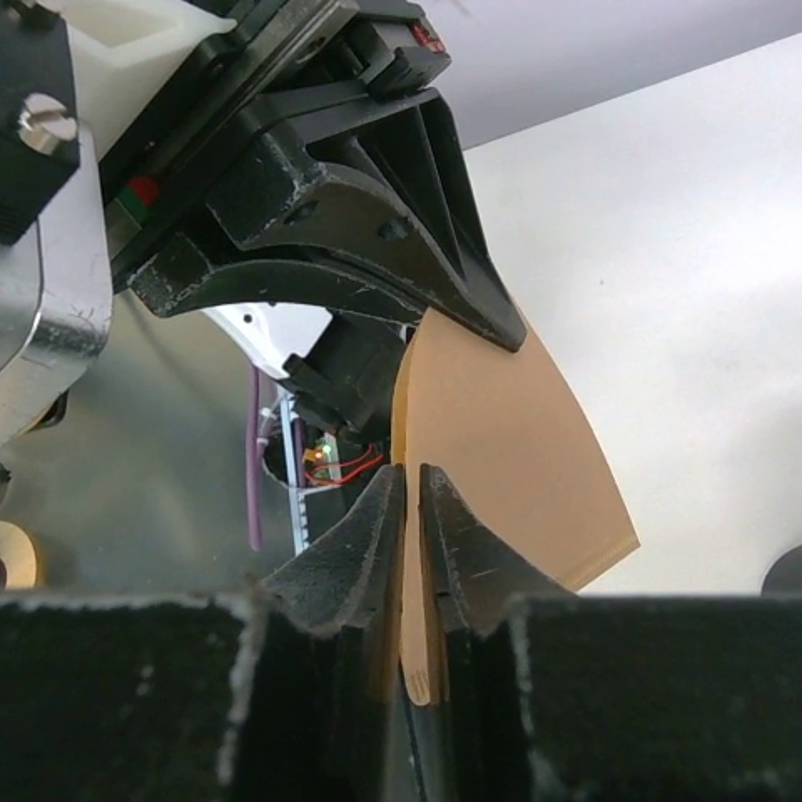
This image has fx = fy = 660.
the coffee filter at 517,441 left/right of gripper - Right
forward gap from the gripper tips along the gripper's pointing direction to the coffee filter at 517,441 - 3.7 centimetres
